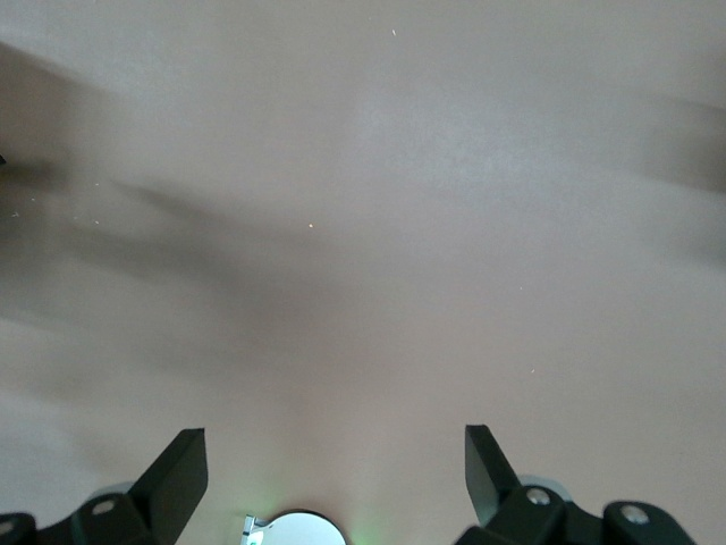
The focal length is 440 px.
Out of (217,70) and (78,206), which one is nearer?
(217,70)

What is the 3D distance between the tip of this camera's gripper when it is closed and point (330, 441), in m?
0.57

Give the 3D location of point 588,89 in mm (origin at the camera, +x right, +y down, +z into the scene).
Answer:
(289, -241, 566)

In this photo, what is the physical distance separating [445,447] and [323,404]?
0.663 ft

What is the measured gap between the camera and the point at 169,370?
68.2 cm

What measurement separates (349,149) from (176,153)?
244 millimetres

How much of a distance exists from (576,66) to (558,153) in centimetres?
11.0

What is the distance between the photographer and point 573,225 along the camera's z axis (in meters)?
0.60

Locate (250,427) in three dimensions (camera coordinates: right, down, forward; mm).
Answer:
(-184, 244, 696)

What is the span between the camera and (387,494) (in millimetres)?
709

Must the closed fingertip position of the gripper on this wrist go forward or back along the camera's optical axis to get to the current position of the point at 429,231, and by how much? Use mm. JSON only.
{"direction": "forward", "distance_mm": 452}

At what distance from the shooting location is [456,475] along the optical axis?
0.69 metres

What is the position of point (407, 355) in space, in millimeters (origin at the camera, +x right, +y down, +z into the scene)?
(63, 122, 656)

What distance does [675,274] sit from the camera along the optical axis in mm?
610

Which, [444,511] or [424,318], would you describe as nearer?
[424,318]

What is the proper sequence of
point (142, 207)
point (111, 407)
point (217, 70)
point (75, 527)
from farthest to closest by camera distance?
point (111, 407), point (142, 207), point (217, 70), point (75, 527)

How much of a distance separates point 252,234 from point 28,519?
54.9cm

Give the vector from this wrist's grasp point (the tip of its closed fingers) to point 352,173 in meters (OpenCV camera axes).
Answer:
(-0.008, -0.199, 0.440)

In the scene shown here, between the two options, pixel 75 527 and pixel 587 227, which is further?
pixel 587 227

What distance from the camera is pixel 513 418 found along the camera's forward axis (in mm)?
669

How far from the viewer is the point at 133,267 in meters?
0.65

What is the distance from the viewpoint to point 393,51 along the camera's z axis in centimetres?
56.8

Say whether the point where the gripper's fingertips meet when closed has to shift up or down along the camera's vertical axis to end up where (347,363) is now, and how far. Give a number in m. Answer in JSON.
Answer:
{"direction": "down", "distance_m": 0.076}

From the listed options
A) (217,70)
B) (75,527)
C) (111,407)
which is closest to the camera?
(75,527)

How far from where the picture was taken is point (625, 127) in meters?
0.57

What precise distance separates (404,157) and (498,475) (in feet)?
1.72

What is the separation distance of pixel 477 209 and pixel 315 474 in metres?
0.49
